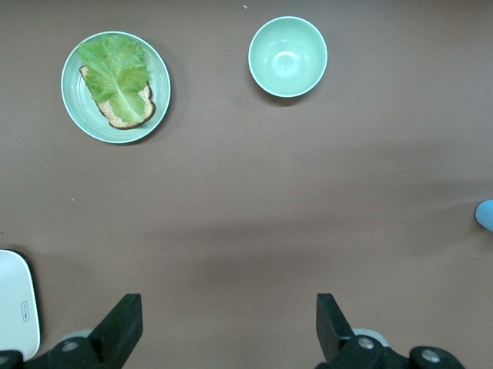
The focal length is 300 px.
The green bowl seen at (288, 55) has a width of 0.134 m.
